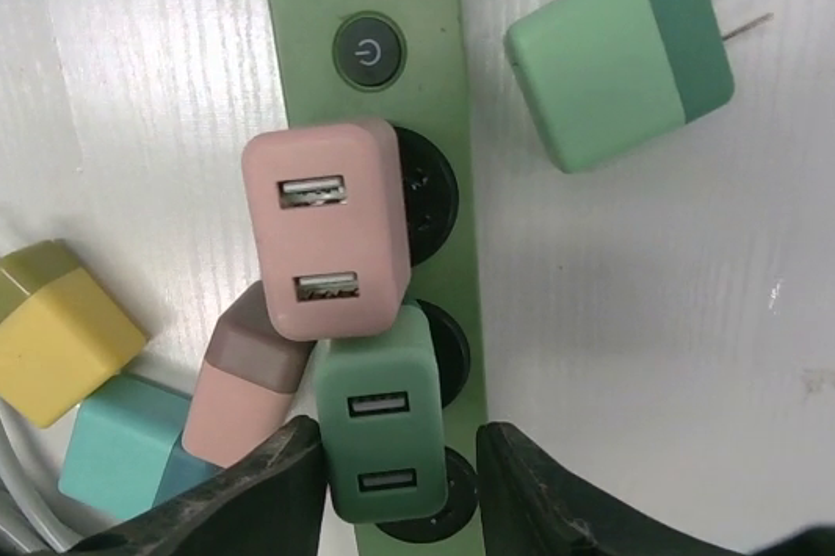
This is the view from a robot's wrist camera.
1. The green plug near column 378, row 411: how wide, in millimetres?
My estimate is 25 millimetres.
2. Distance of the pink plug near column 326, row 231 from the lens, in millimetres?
Depth: 115 millimetres.
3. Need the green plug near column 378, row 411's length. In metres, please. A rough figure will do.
That's around 0.04 metres.
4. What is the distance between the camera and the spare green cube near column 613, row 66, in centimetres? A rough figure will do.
Roughly 15 centimetres from the viewpoint.
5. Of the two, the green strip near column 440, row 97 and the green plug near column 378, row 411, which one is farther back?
I'd go with the green strip.
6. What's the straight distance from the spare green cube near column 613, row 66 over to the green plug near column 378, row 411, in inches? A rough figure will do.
My estimate is 4 inches.
